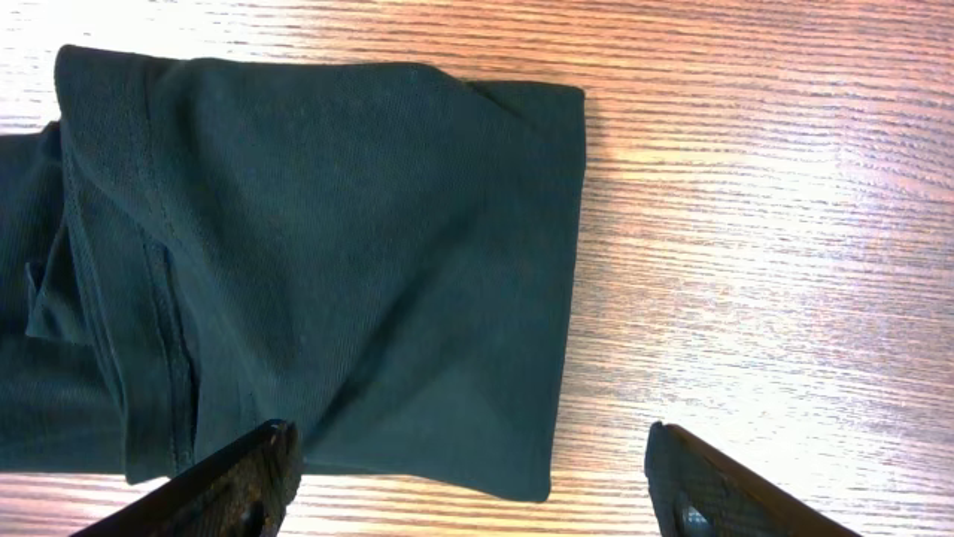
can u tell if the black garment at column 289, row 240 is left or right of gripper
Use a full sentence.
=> Relative to the gripper, the black garment at column 289, row 240 is on the left.
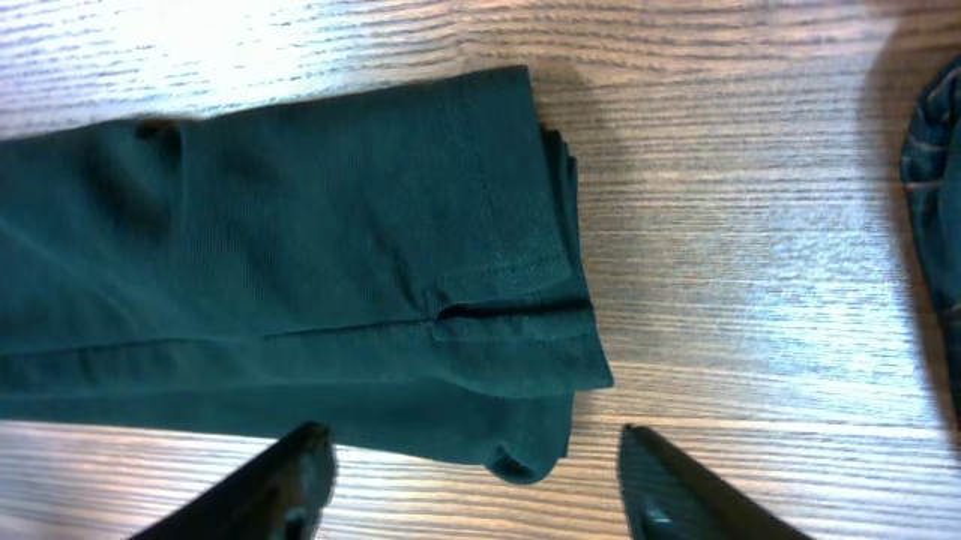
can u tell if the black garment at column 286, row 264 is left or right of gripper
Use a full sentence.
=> Relative to the gripper, the black garment at column 286, row 264 is on the left.
